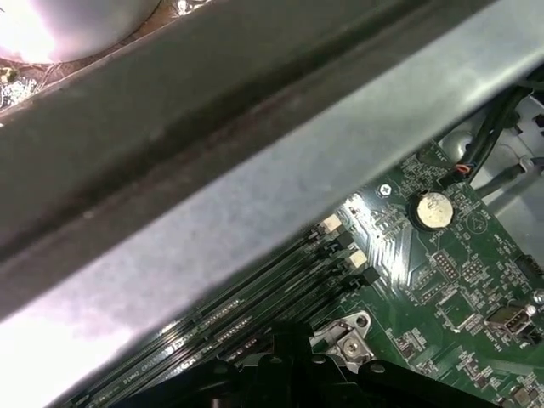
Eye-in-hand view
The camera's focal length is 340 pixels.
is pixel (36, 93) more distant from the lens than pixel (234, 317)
Yep.

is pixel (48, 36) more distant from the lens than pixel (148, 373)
Yep.

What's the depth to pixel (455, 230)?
18.5 cm.

